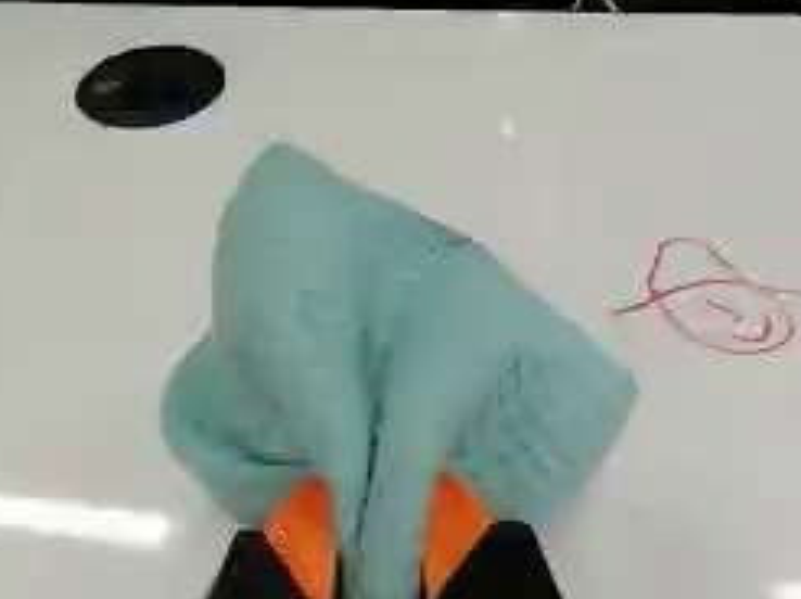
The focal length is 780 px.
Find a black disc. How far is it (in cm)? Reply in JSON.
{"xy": [141, 89], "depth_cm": 45.4}
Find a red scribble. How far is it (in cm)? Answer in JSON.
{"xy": [757, 323], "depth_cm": 32.9}
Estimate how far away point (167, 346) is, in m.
0.332
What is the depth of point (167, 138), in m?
0.427
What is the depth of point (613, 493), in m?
0.281
